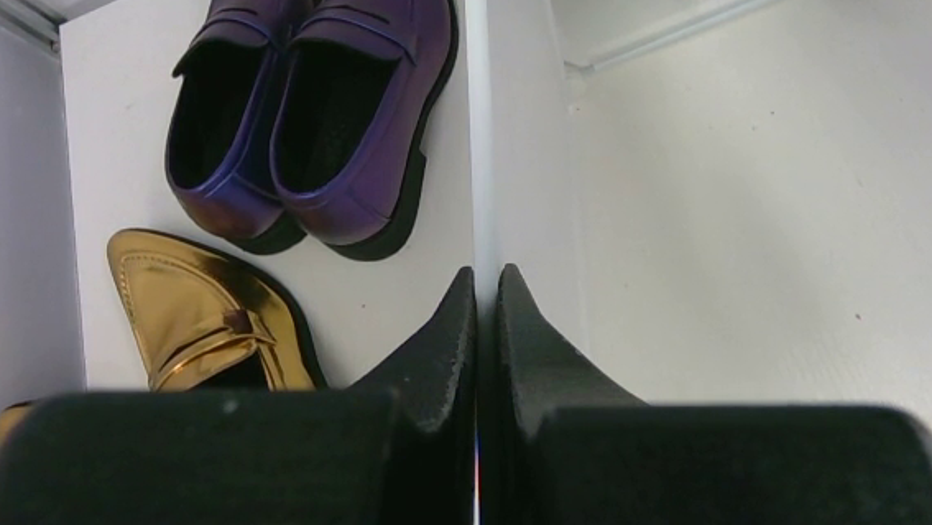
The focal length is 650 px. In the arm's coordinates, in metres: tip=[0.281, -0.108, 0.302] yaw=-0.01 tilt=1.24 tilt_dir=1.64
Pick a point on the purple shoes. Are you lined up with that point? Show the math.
Purple shoes: at (355, 66)
Spot straight below the gripper: (590, 382)
Offset right in the image ≈ -0.150 m
Offset up in the image ≈ 0.216 m
Image right, in the arm's axes = (cos(yaw), sin(yaw)) = (cos(-0.01), sin(-0.01)) = (1.000, -0.010)
Image up, in the arm's axes = (-sin(yaw), cos(yaw)) = (0.010, 1.000)
Move = offset right * image right + offset up * image up = -0.150 * (1.000, -0.010) + 0.216 * (0.010, 1.000) = (-0.148, 0.217) m
New position = tip + move = (0.281, -0.108) + (-0.148, 0.217) = (0.133, 0.109) m
Length of the move = sqrt((-0.148)^2 + 0.217^2) = 0.263 m
Lined up (within 0.02 m)? 0.263 >= 0.02, so no
